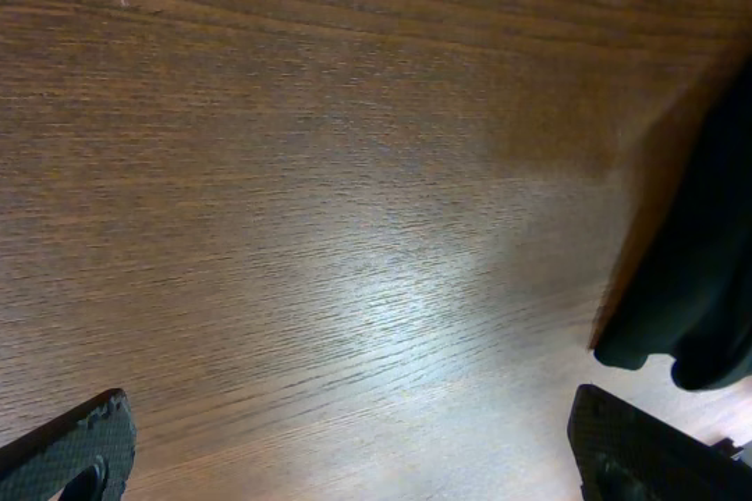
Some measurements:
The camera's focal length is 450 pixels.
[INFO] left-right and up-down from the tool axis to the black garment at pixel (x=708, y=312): Right 22.2 centimetres / down 8.5 centimetres.
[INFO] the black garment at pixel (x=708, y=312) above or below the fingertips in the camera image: Above.
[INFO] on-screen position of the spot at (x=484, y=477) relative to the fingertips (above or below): Below.
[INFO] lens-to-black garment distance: 28.0 centimetres.
